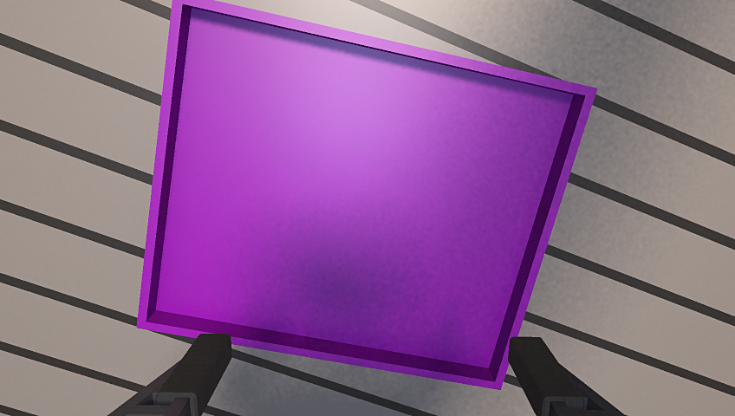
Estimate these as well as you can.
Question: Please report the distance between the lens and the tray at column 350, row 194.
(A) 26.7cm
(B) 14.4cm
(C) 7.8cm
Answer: A

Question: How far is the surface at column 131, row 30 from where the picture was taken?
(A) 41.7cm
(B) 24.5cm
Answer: B

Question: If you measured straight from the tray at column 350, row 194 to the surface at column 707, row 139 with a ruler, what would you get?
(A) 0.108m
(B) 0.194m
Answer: B

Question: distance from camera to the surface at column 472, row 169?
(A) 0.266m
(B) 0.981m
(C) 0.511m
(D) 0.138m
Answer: A

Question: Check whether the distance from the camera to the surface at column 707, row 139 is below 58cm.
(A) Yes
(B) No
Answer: A

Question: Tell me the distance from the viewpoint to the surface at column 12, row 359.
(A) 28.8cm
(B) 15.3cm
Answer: A

